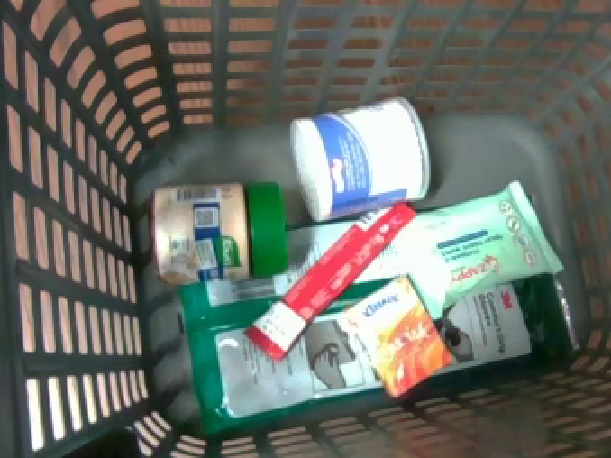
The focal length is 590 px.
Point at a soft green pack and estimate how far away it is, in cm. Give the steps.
Position in the image: (478, 246)
Edges: (460, 204), (490, 286)
Size in pixels = √((490 − 460)² + (286 − 204)²) = 87 px
Physical size ≈ 7.1 cm
Depth = focal length × physical size / size in pixels = 590 × 7.1 / 87 = 48.1 cm
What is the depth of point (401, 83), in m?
0.440
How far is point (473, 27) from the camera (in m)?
0.384
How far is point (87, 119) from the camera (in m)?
0.329
